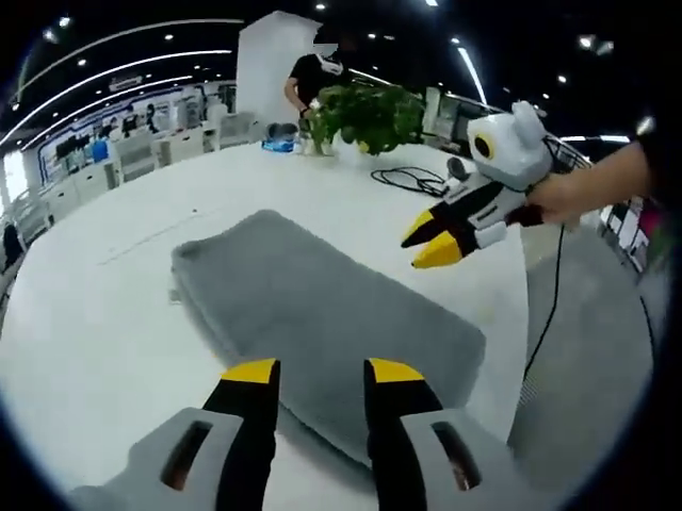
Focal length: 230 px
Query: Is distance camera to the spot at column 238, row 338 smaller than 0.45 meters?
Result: Yes
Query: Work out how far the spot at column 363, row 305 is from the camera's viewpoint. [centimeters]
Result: That's 24.1 centimeters.
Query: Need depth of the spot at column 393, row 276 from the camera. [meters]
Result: Close to 0.286 meters.
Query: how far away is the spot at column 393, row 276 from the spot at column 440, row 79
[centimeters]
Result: They're about 664.9 centimeters apart.
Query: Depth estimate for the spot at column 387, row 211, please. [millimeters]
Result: I'd say 439 millimeters.
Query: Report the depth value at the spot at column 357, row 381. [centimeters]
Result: Close to 17.0 centimeters.
